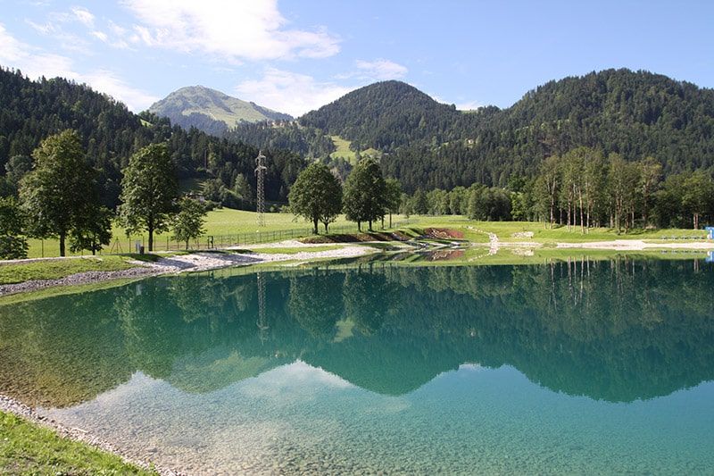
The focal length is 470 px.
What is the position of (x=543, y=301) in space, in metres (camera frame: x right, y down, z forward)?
(14.38, 4.90, 36.56)

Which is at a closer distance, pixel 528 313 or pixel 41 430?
pixel 41 430

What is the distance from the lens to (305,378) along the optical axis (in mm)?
20172

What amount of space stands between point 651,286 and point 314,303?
30.4 m

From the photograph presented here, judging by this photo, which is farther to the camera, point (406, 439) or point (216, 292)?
point (216, 292)

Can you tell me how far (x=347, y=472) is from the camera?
11664 millimetres

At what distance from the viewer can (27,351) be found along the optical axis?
23219 mm

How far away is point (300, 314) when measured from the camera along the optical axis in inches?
1336

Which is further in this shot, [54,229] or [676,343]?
[54,229]

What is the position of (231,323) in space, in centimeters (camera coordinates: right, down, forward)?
(-826, 564, 3116)

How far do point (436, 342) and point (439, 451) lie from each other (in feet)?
42.5

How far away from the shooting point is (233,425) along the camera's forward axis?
1482cm

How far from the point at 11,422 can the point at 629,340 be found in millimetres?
26963

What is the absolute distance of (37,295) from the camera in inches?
1542

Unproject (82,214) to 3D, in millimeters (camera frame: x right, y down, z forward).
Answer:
(-30767, -2601, 53031)

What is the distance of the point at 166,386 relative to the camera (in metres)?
18.9

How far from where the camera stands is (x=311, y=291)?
141ft

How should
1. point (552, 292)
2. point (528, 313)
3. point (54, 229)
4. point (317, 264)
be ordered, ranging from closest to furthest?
point (528, 313) < point (552, 292) < point (54, 229) < point (317, 264)

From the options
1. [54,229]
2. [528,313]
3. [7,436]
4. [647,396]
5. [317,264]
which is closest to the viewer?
[7,436]

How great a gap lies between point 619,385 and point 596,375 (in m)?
1.23

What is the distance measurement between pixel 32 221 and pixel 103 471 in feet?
165

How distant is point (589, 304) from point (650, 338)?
973 centimetres

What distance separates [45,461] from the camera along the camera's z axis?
404 inches
